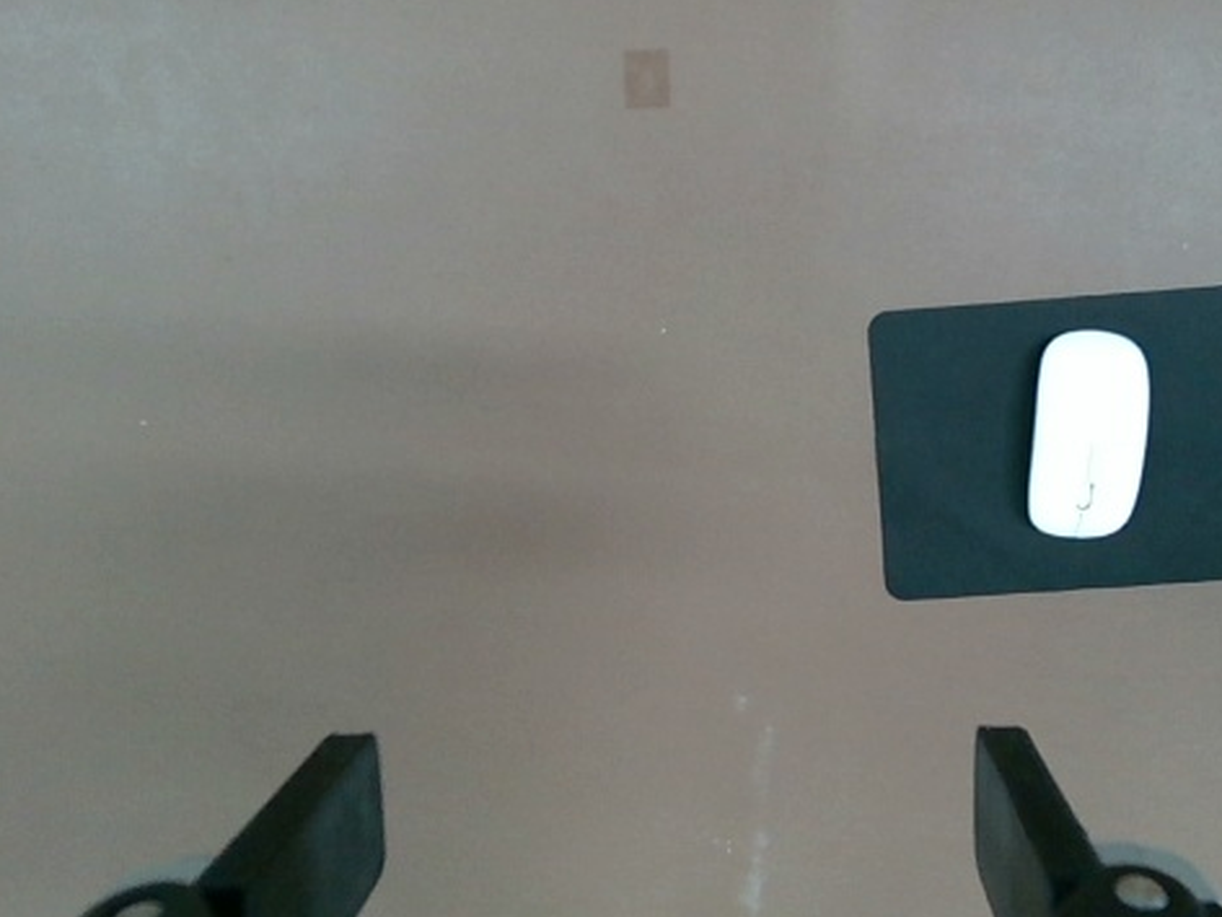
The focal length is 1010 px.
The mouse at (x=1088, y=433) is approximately 60 mm in width.
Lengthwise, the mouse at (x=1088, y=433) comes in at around 112 mm.
